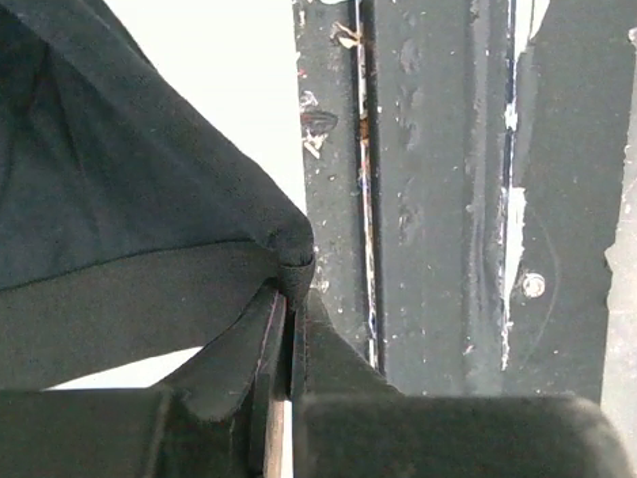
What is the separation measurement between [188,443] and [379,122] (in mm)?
189

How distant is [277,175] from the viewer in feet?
0.68

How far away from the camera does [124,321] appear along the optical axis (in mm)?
174

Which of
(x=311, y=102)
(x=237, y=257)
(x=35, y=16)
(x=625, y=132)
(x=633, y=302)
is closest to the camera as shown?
(x=35, y=16)

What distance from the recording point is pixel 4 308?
170 millimetres

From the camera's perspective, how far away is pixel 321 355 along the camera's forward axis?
0.09 m

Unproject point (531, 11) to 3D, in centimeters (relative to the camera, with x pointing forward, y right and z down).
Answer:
(21.4, 8.6, -9.2)

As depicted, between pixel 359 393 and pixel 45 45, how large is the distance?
0.14m

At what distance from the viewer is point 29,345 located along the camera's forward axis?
17.2 cm

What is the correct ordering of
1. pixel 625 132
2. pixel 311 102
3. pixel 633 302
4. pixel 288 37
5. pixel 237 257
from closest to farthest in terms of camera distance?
pixel 237 257 → pixel 288 37 → pixel 311 102 → pixel 625 132 → pixel 633 302

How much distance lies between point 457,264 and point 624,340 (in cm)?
11.6

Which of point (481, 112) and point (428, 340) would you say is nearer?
point (481, 112)

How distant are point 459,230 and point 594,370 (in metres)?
0.12

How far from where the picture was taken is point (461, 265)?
0.24 metres

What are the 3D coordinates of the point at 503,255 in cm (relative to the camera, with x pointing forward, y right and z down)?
(24.6, 8.5, 0.8)

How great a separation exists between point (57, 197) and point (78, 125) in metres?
0.02

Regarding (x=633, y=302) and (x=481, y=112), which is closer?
(x=481, y=112)

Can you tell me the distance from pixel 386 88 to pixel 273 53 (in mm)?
48

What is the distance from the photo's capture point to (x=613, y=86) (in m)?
0.23

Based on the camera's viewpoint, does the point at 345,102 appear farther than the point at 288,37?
Yes

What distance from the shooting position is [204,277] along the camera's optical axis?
0.17 metres

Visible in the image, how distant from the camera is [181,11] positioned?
180mm

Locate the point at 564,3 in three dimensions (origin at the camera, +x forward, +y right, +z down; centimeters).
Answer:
(21.7, 10.1, -9.7)
